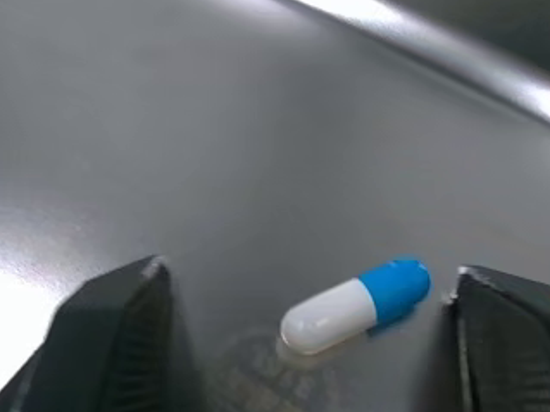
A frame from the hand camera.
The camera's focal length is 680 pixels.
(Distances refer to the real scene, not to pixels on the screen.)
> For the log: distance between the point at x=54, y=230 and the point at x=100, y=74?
about 3.2 centimetres
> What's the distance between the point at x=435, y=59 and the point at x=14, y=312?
about 8.7 centimetres
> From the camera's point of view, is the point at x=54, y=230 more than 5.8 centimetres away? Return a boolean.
true
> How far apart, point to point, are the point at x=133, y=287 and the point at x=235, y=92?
about 4.6 centimetres
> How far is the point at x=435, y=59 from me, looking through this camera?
about 12.9 centimetres
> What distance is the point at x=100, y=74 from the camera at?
about 12.1 centimetres
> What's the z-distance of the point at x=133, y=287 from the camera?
about 9.0 centimetres
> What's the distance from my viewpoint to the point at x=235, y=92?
about 12.2 centimetres
